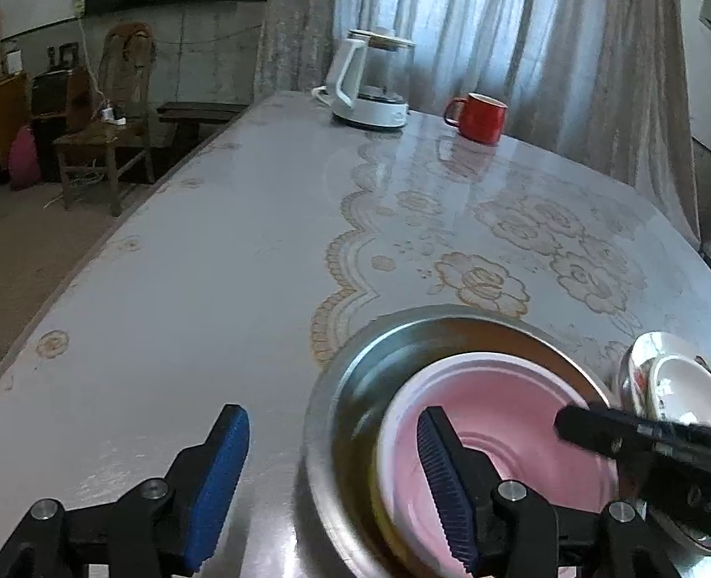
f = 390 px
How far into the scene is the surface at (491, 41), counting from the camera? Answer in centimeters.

It's 145.9 centimeters away.

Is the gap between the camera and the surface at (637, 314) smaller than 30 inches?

Yes

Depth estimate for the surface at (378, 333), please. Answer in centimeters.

The camera is 18.7 centimeters from the surface at (378, 333).

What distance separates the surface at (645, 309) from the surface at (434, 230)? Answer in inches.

It comes to 10.7 inches.

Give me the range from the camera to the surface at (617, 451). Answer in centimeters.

Depth: 11.8 centimeters.

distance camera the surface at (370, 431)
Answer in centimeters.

Approximately 15.8 centimeters.

